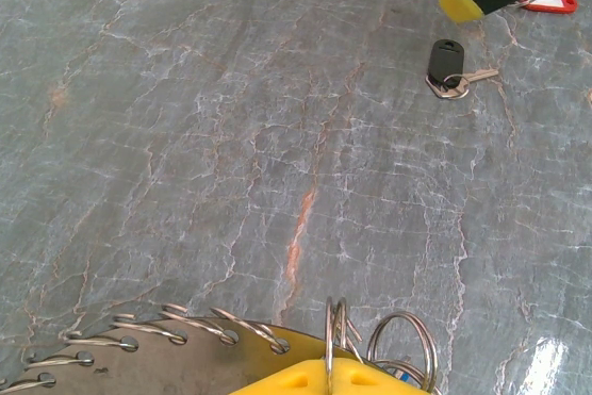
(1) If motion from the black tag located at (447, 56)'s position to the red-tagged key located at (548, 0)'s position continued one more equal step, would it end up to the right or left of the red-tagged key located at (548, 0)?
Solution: right
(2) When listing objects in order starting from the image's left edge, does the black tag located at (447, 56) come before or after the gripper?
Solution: after
